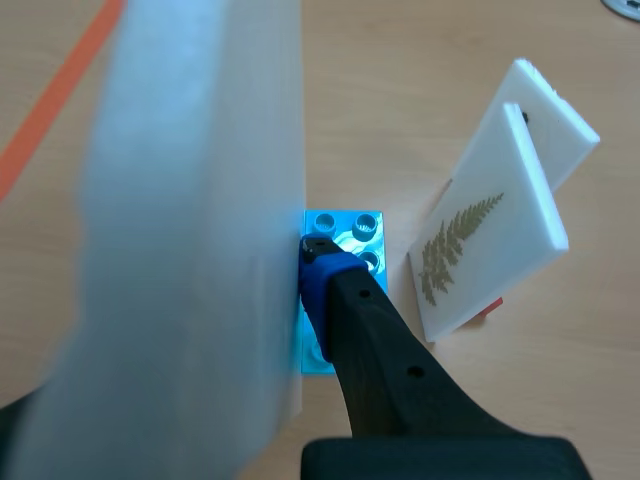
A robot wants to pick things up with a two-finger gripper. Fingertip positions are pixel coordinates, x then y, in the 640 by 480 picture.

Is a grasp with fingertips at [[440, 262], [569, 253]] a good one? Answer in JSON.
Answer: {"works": true}

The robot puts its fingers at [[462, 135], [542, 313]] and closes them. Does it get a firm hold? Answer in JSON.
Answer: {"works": true}

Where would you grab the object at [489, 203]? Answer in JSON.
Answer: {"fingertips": [[455, 128], [524, 327]]}

